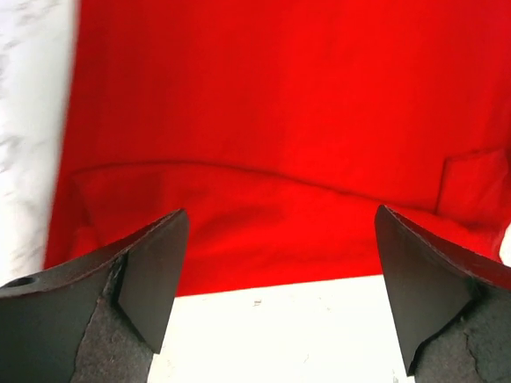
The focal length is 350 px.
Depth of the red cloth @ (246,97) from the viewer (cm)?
~24.3 cm
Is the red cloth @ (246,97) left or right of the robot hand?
left
